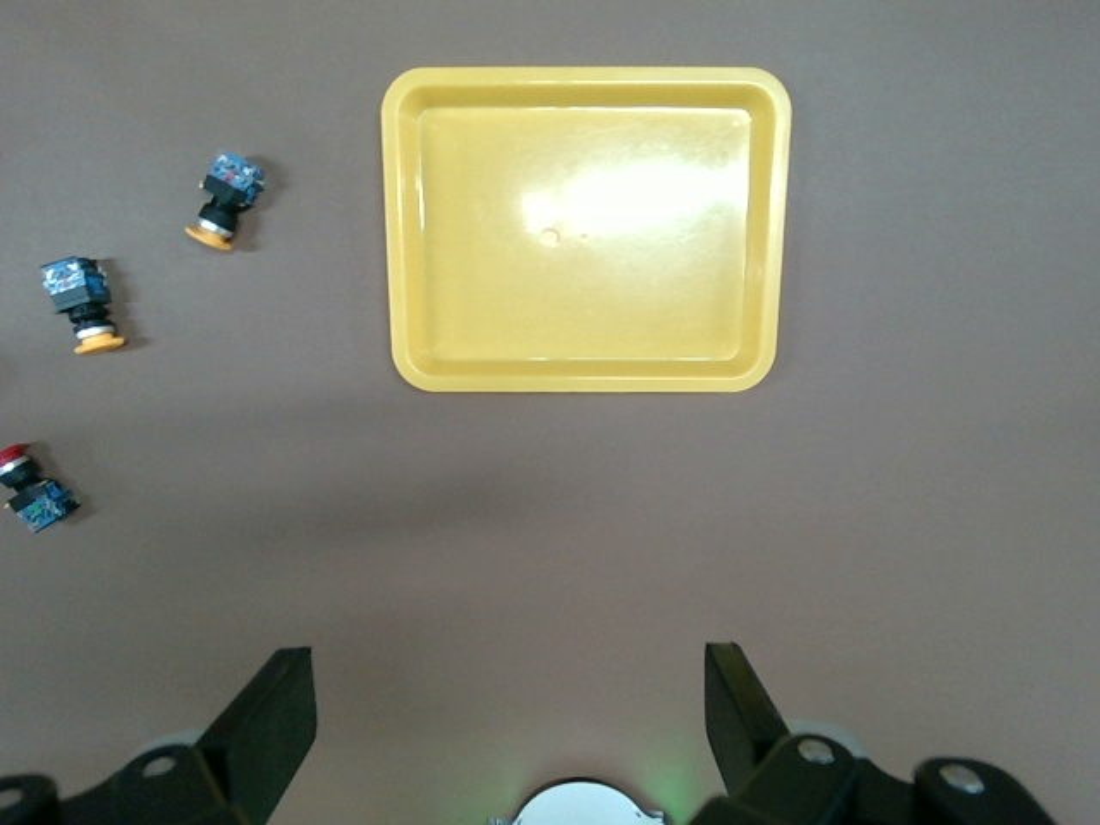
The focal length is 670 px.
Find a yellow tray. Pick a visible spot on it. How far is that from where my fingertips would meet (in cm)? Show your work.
Where the fingertips would meet: pixel (510, 657), depth ≈ 16.4 cm
Yellow tray: pixel (586, 215), depth ≈ 57.7 cm
Ahead = object depth - fingertip depth = 57.7 - 16.4 = 41.3 cm
Right of the fingertips ≈ 3.9 cm
Down from the fingertips ≈ -23.3 cm
Distance = √(ahead² + right² + down²) = √(41.3² + 3.9² + (-23.3)²) = 47.6 cm
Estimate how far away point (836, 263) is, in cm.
58.2
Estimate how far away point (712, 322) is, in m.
0.59
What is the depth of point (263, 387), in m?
0.61
